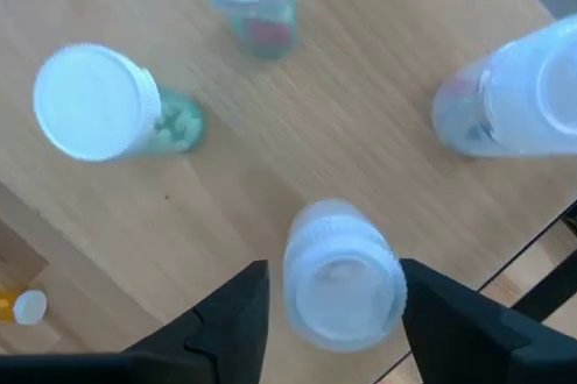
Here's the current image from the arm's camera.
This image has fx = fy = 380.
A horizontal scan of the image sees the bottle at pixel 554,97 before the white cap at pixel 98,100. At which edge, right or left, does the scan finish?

left

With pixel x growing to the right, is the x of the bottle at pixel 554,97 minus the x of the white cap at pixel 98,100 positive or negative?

positive

